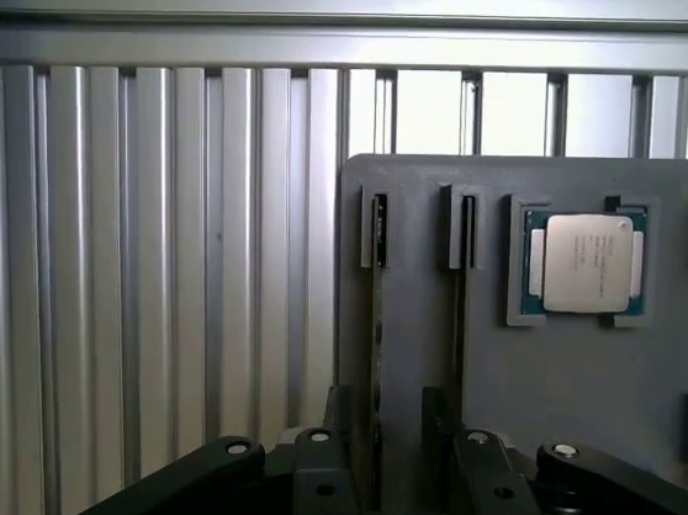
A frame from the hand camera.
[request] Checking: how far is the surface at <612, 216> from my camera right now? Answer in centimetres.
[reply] 20.5 centimetres
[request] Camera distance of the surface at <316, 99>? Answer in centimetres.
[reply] 22.8 centimetres
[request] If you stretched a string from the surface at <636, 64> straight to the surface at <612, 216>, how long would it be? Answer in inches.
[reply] 3.1 inches
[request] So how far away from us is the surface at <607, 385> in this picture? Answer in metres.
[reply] 0.222 metres
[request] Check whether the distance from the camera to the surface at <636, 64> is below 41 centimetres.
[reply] Yes
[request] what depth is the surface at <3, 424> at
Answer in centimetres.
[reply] 23.7 centimetres
